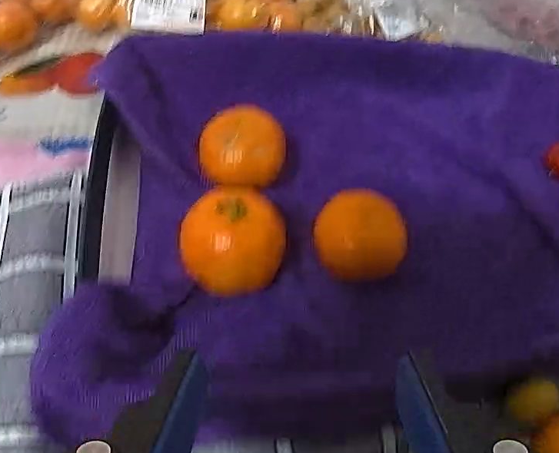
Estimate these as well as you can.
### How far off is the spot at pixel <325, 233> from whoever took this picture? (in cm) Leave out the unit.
19.9

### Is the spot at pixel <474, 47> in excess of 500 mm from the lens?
no

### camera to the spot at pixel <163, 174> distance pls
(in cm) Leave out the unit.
22.7

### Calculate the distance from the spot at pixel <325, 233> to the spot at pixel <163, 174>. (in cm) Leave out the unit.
8.6

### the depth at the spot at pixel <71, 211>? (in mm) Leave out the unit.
214

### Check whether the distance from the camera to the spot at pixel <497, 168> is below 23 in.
yes

